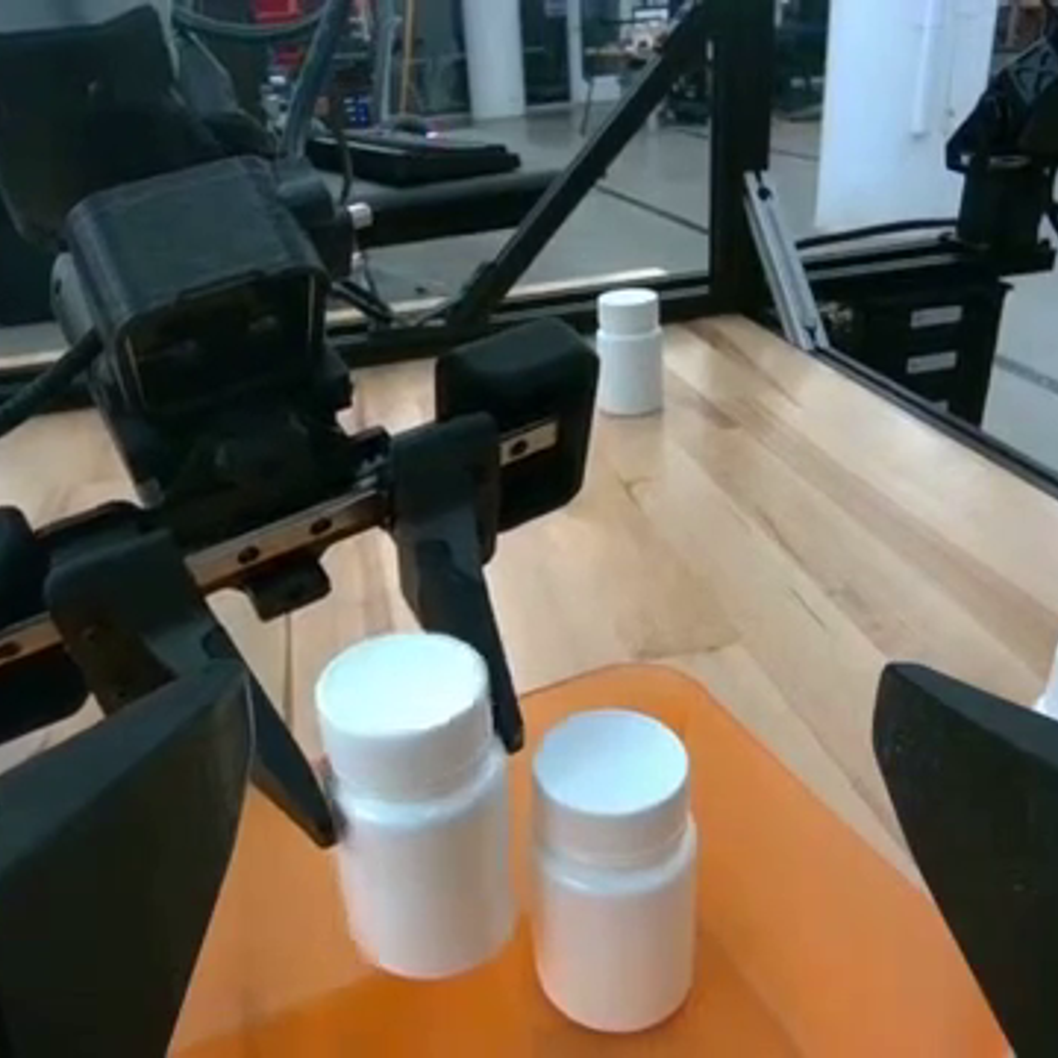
From the lens, the white cap located at column 612, row 759 is about twenty-two centimetres away.
The bottle located at column 404, row 715 is at a depth of nineteen centimetres.
From the image, the width of the bottle located at column 404, row 715 is estimated at three centimetres.
The white cap located at column 612, row 759 is approximately three centimetres in width.
